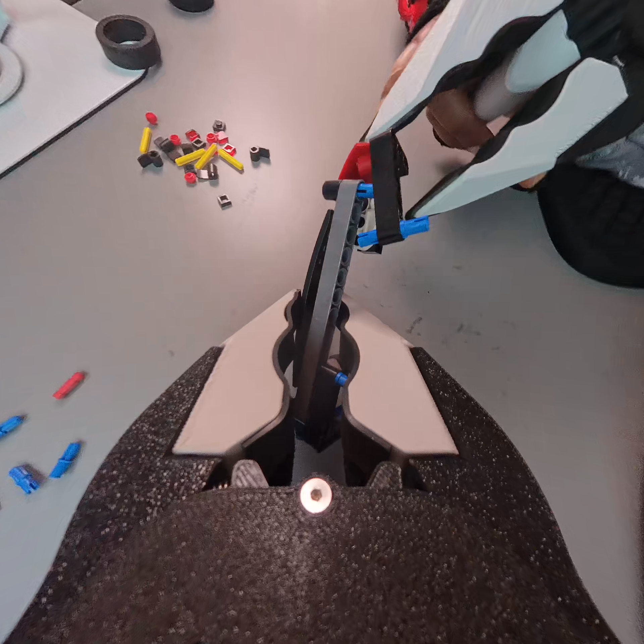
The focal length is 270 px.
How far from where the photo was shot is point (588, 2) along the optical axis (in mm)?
113

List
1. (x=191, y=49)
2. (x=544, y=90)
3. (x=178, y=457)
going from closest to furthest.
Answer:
(x=178, y=457)
(x=544, y=90)
(x=191, y=49)

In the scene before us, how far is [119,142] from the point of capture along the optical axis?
0.203m

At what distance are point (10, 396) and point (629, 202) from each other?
0.448 m

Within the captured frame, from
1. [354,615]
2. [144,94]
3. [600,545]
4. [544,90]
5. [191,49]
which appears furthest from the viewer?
[191,49]

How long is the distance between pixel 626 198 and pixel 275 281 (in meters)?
0.294

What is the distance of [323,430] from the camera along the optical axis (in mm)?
116

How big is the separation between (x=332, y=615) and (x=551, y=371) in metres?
0.220

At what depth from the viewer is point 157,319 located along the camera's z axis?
167 mm

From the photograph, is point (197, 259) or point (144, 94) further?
point (144, 94)

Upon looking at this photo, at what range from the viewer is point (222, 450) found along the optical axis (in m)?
0.063

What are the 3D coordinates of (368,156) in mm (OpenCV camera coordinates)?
(19, -67, 109)

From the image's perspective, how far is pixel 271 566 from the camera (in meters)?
0.043

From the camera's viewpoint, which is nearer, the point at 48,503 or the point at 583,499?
the point at 48,503

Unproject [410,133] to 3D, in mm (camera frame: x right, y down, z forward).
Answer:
(80, -171, 244)

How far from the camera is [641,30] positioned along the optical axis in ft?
0.356

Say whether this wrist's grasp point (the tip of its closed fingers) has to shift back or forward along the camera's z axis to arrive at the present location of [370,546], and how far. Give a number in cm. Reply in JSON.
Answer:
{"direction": "back", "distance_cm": 10.7}

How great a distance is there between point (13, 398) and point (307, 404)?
0.163 meters

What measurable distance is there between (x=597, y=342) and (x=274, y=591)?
268mm

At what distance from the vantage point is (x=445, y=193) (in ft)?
0.373

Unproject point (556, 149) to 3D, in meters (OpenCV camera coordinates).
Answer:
(0.099, -0.073, 0.114)

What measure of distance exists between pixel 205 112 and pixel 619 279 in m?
0.356

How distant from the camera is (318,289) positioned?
112 mm

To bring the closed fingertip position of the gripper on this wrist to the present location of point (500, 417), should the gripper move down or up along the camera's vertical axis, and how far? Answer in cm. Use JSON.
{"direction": "down", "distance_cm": 7.6}

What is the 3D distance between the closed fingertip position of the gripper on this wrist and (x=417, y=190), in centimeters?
14.4

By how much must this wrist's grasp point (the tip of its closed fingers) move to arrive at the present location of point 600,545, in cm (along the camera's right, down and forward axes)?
(16.4, 14.6, 0.6)

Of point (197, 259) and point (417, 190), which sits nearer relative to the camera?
point (197, 259)
